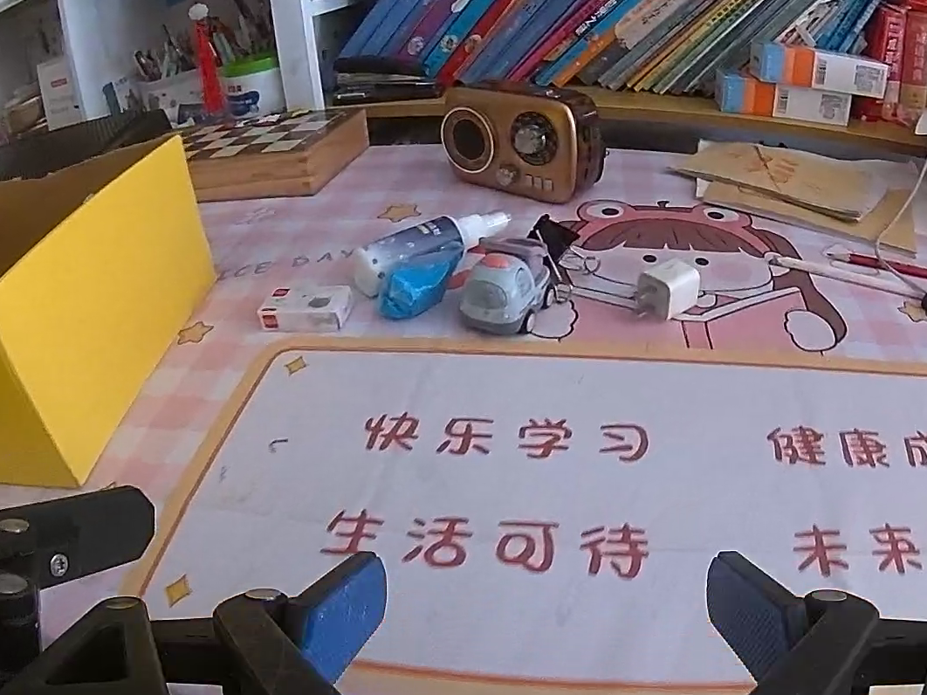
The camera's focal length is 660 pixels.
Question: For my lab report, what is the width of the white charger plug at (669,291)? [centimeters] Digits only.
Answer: 3.9

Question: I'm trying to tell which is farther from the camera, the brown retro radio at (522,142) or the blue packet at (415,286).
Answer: brown retro radio

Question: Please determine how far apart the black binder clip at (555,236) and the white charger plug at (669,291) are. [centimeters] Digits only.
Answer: 7.8

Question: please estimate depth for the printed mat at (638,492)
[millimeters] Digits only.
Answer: 281

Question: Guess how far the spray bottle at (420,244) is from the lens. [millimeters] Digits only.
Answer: 403

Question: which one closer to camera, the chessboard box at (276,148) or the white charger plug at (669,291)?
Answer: white charger plug

